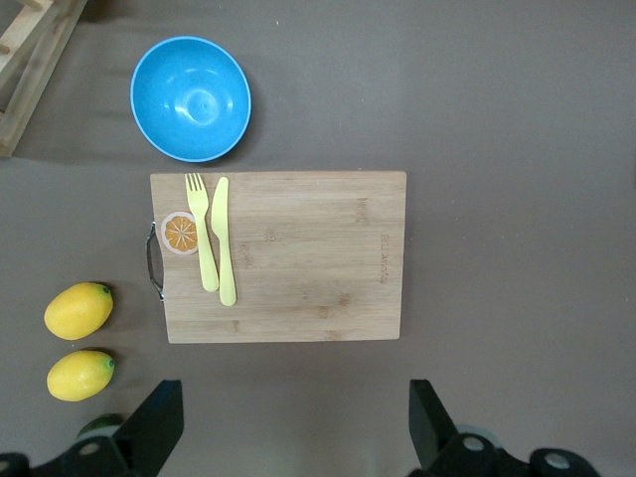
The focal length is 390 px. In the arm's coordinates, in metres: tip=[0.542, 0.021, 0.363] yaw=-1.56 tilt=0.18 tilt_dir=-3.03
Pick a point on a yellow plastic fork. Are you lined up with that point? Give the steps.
Yellow plastic fork: pixel (203, 239)
Spot straight below the gripper: (307, 219)
Error right in the picture ~ -0.137 m
Error up in the picture ~ -0.022 m
Picture right, in the arm's axes = (cos(yaw), sin(yaw)) = (cos(-1.56), sin(-1.56)) = (0.011, -1.000)
Picture up, in the arm's axes = (-sin(yaw), cos(yaw)) = (1.000, 0.011)
Move = error right * picture right + error up * picture up = -0.137 * (0.011, -1.000) + (-0.022) * (1.000, 0.011) = (-0.024, 0.137) m
New position = tip + move = (0.542, 0.021) + (-0.024, 0.137) = (0.518, 0.158) m
Length of the move = sqrt((-0.024)**2 + 0.137**2) = 0.139 m
Lined up (within 0.02 m)? 0.139 >= 0.02, so no
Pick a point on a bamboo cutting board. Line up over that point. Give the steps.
Bamboo cutting board: pixel (287, 259)
Spot straight below the gripper: (307, 219)
Error right in the picture ~ -0.030 m
Error up in the picture ~ -0.054 m
Picture right, in the arm's axes = (cos(yaw), sin(yaw)) = (cos(-1.56), sin(-1.56)) = (0.011, -1.000)
Picture up, in the arm's axes = (-sin(yaw), cos(yaw)) = (1.000, 0.011)
Move = error right * picture right + error up * picture up = -0.030 * (0.011, -1.000) + (-0.054) * (1.000, 0.011) = (-0.054, 0.029) m
New position = tip + move = (0.542, 0.021) + (-0.054, 0.029) = (0.488, 0.050) m
Length of the move = sqrt((-0.054)**2 + 0.029**2) = 0.061 m
Lined up to begin with (within 0.02 m)? 0.061 >= 0.02, so no
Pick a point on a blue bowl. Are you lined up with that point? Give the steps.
Blue bowl: pixel (191, 97)
Spot straight below the gripper: (307, 219)
Error right in the picture ~ -0.136 m
Error up in the picture ~ 0.154 m
Picture right, in the arm's axes = (cos(yaw), sin(yaw)) = (cos(-1.56), sin(-1.56)) = (0.011, -1.000)
Picture up, in the arm's axes = (-sin(yaw), cos(yaw)) = (1.000, 0.011)
Move = error right * picture right + error up * picture up = -0.136 * (0.011, -1.000) + 0.154 * (1.000, 0.011) = (0.153, 0.138) m
New position = tip + move = (0.542, 0.021) + (0.153, 0.138) = (0.695, 0.159) m
Length of the move = sqrt(0.153**2 + 0.138**2) = 0.206 m
Lined up (within 0.02 m)? 0.206 >= 0.02, so no
